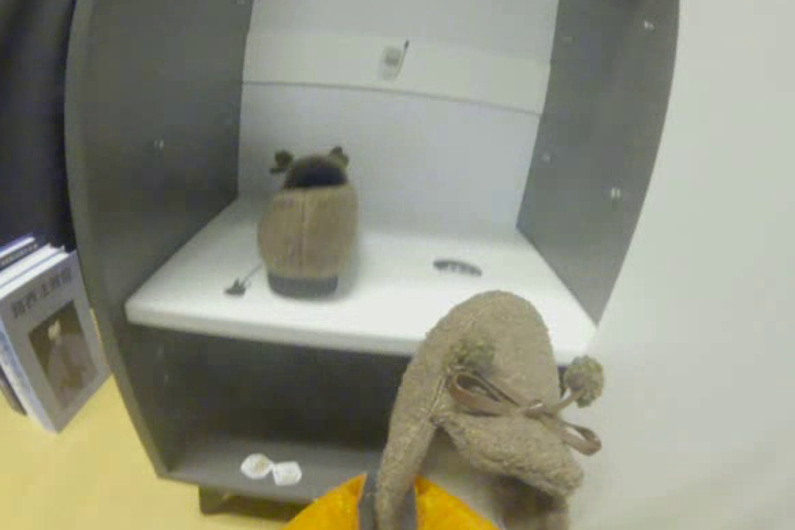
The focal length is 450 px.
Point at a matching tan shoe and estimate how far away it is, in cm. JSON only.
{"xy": [309, 231], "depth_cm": 28.0}
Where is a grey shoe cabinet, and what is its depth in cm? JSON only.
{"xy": [150, 137], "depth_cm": 26.4}
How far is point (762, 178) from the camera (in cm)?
15.2
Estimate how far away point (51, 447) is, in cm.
45.8
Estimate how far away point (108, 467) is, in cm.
45.9
